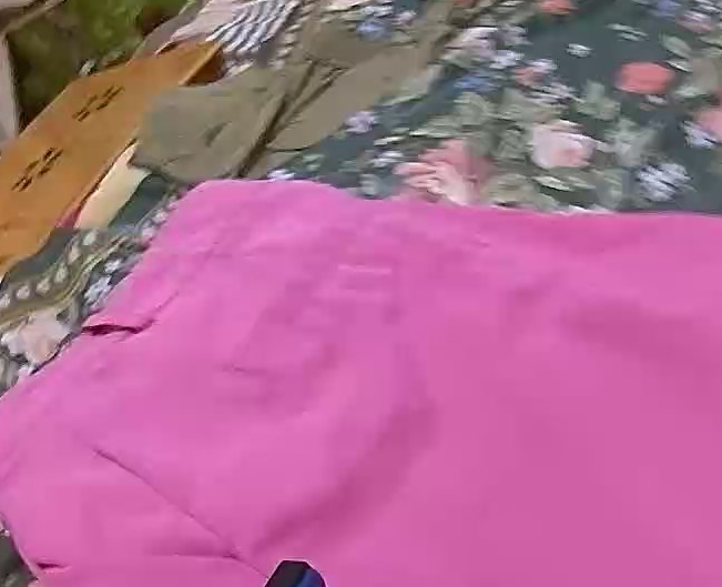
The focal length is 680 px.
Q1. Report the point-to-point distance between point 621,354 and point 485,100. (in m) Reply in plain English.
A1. ~0.204 m

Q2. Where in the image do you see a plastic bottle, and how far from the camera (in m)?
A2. There isn't a plastic bottle in this view.

